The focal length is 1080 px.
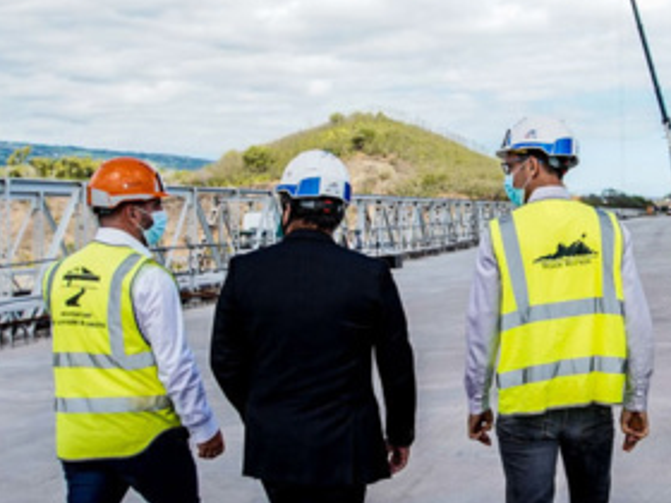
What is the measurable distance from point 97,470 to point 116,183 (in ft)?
3.39

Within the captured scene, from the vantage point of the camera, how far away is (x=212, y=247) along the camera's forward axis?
26.6 m

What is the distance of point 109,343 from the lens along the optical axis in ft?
12.4

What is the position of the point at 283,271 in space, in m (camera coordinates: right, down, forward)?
(-0.17, 0.07, 3.44)

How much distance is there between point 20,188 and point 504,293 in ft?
50.5

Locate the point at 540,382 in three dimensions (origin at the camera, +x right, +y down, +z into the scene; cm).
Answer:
(69, 44, 362)

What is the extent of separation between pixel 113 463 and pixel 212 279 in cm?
2100

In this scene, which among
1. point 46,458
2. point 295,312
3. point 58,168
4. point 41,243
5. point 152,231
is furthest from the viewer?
point 58,168

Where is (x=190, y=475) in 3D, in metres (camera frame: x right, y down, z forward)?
(-0.54, 0.84, 3.98)

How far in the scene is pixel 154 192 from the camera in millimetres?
4044

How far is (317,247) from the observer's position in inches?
136

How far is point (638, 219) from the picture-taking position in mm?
75012

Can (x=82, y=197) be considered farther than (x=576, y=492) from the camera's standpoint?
Yes

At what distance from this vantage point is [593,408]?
368 centimetres

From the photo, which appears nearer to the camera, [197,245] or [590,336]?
[590,336]

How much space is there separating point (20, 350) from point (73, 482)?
467 inches

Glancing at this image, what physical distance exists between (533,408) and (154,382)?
1.32 meters

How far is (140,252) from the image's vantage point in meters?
3.84

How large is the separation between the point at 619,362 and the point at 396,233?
36.6 m

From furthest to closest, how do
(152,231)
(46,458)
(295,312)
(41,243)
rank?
(41,243)
(46,458)
(152,231)
(295,312)

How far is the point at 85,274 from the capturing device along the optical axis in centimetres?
382

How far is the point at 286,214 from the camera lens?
3607mm

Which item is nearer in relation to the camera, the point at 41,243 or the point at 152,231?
the point at 152,231
